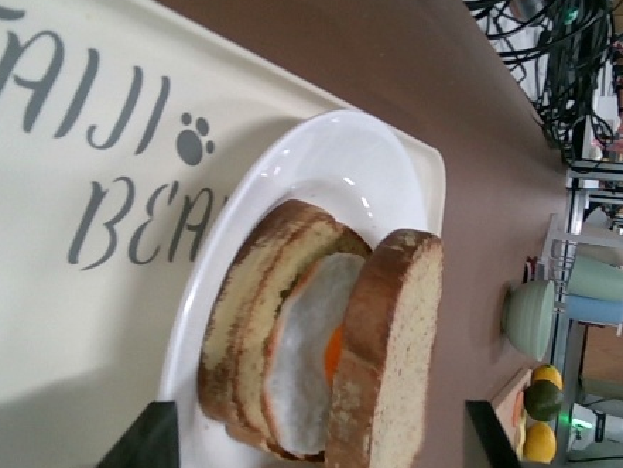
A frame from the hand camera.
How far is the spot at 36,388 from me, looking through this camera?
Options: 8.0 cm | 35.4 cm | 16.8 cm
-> 16.8 cm
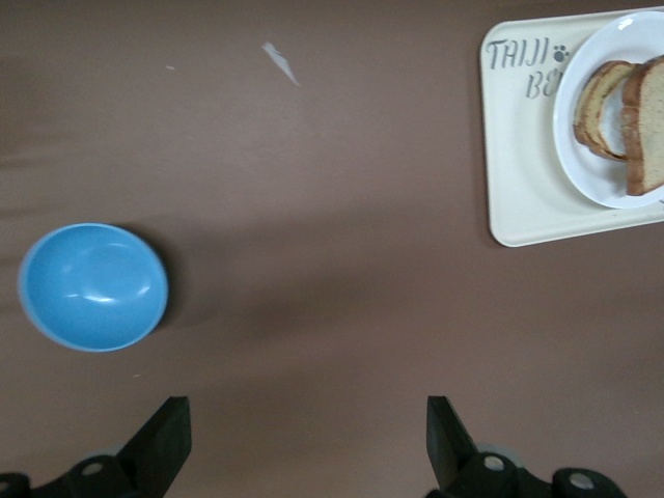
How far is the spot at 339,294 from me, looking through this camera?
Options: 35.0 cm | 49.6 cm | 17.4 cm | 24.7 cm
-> 49.6 cm
